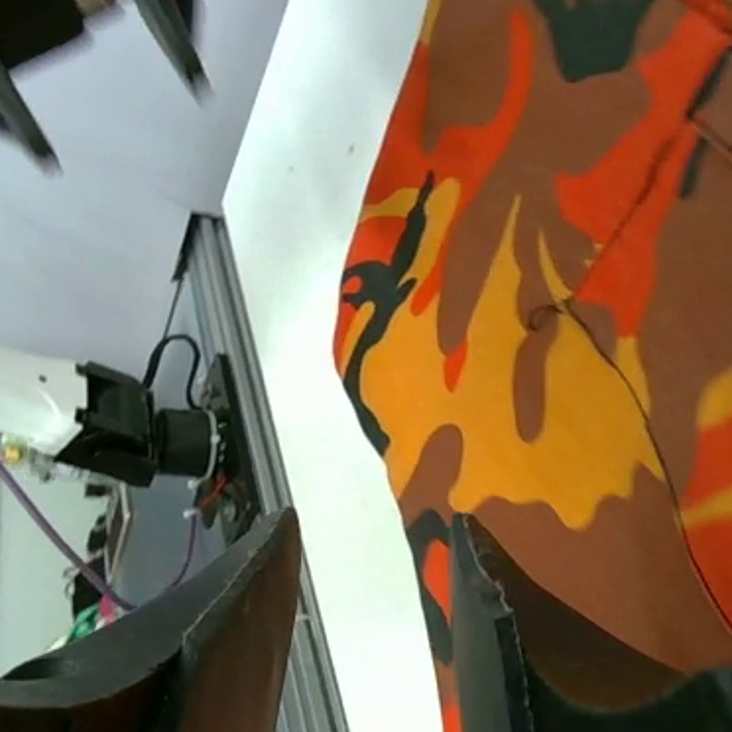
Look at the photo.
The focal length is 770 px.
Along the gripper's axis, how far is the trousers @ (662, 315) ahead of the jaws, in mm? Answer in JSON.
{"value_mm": 95}
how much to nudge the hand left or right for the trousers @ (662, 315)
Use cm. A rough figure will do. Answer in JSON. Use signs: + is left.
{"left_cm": -8}
